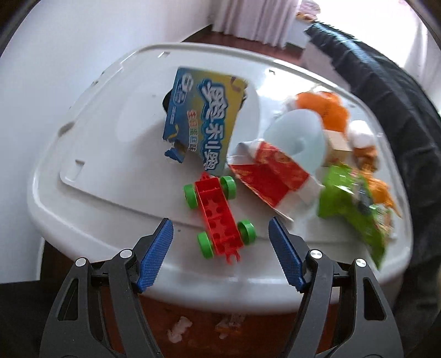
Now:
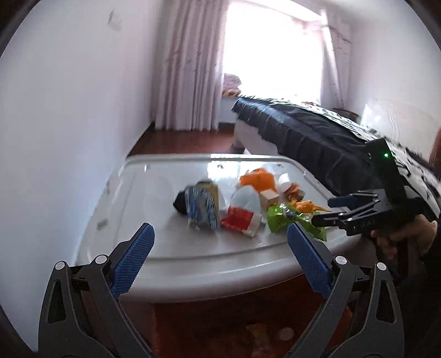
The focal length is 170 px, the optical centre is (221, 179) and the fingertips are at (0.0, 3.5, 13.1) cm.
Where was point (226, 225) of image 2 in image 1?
[242, 181]
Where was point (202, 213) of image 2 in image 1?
[191, 133]
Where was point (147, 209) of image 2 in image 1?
[127, 114]
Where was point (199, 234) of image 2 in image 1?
[175, 173]
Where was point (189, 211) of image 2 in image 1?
[166, 120]
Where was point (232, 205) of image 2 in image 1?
[269, 142]
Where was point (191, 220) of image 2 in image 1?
[167, 143]
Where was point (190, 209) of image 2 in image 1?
[168, 116]
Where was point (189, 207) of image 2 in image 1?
[168, 111]
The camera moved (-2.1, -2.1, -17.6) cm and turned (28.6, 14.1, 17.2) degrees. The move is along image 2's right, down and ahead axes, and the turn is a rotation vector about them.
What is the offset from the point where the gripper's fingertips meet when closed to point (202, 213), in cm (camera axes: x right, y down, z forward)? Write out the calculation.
Same point in image 1: (191, 133)
Lens distortion: small
Without the rotation = (191, 133) rotated by (-28.6, -14.1, -17.2) degrees = (144, 238)
Parallax in x = 144 - 202 = -58 px
Pixels from centre = 144 - 221 = -77 px
Depth = (focal length · move right - pixels from centre · move ahead) / parallax = (170 · (-2.1) - (-77) · (-17.6)) / (-58) = (-357 - 1355.2) / (-58) = -1712.2 / (-58) = 29.5 cm
Right of the camera ≈ -3.4 cm
Down from the camera ≈ 6.1 cm
From the fingertips = (right, down, depth) - fingertips = (-3.4, 6.1, 29.5) - (0.0, 3.5, 13.1) = (-3.4, 2.6, 16.4) cm
Would closing now pinch that exact spot? no
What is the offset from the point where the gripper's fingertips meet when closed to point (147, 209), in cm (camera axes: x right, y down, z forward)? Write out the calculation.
Same point in image 1: (127, 114)
Lens distortion: too large to triangulate
Depth by eye ≈ 34.1 cm
Right of the camera ≈ -16.2 cm
Down from the camera ≈ 6.5 cm
From the fingertips = (right, down, depth) - fingertips = (-16.2, 6.5, 34.1) - (0.0, 3.5, 13.1) = (-16.2, 3.0, 21.0) cm
Would closing now pinch that exact spot? no
